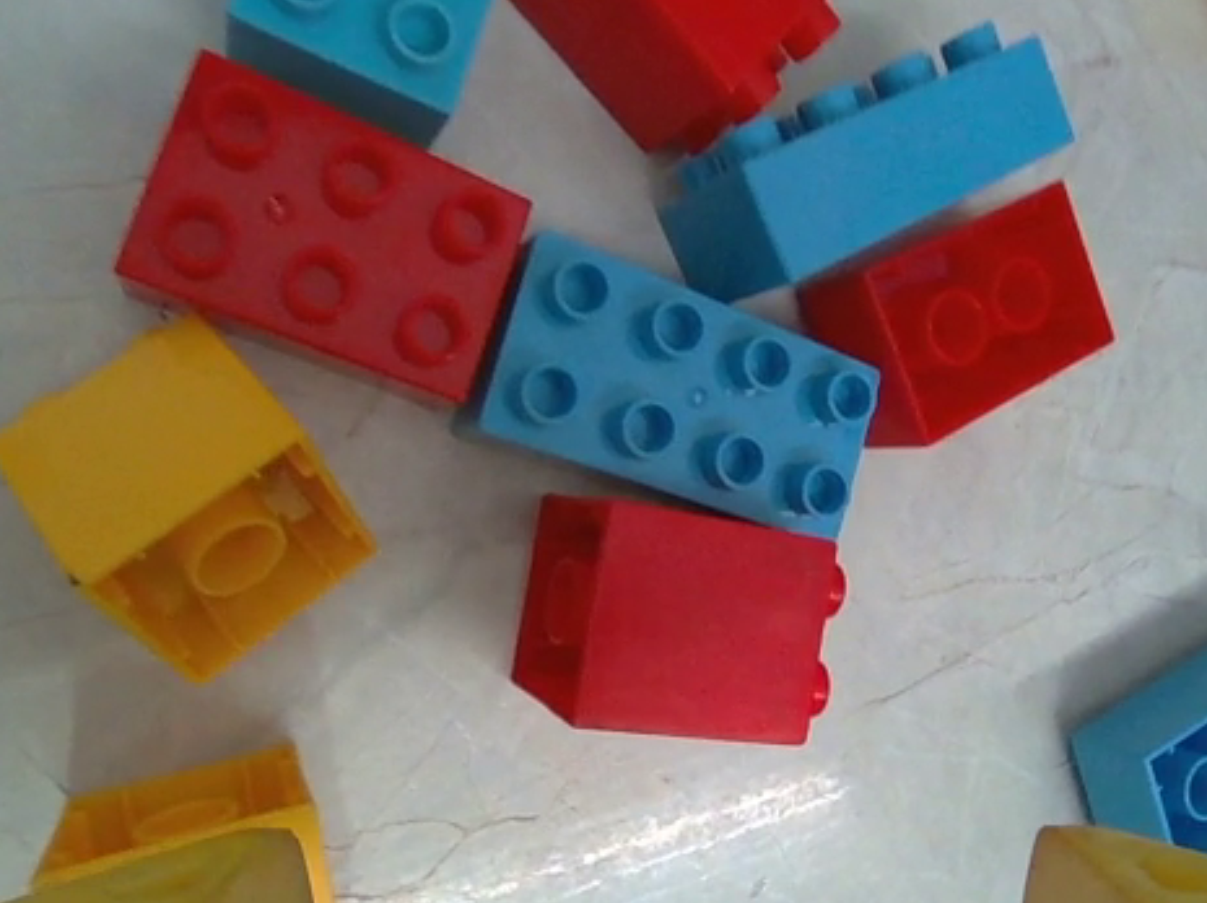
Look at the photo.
Input: If a text caption were centered exactly between the yellow brick at column 172, row 483 and the small blue brick at column 629, row 377, on which side of the caption would the small blue brick at column 629, row 377 be: right or left?
Output: Right.
Input: Suppose the image is rotated so its left edge becomes the top edge. Would the yellow brick at column 172, row 483 be below or above the small blue brick at column 629, row 377?
Output: Above.
